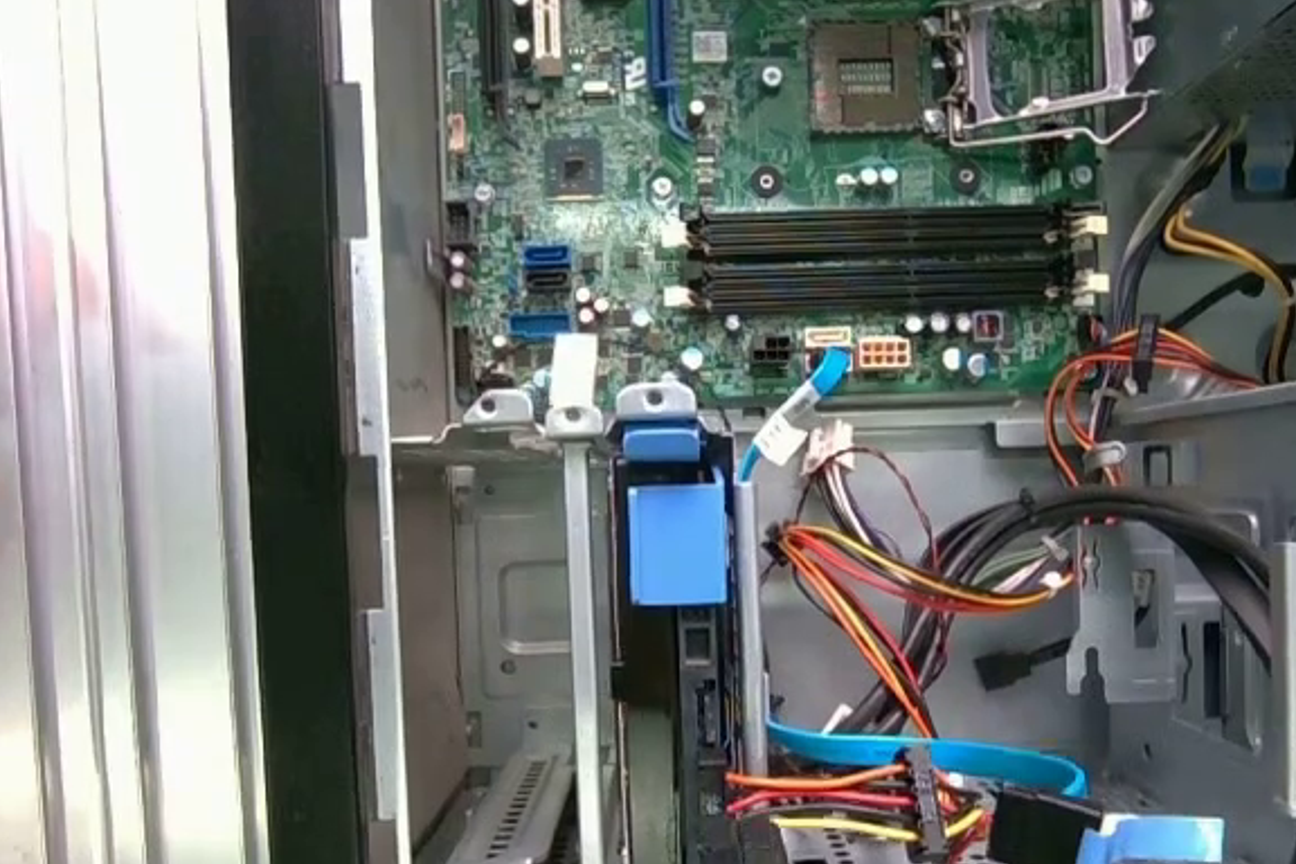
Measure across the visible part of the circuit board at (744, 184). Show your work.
Physical size ≈ 24.6 cm
Opposite edges: (446, 184), (1099, 184)
Apparent size = 1099 - 446 = 653 px
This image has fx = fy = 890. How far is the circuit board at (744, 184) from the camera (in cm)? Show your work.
Distance = focal length × physical size / apparent size = 890 × 24.6 / 653 = 33.5 cm
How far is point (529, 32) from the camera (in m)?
0.325
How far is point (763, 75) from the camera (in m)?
0.328
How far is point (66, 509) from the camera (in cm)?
35.2
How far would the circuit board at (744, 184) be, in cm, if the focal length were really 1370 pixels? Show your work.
Distance = focal length × physical size / apparent size = 1370 × 24.6 / 653 = 51.6 cm
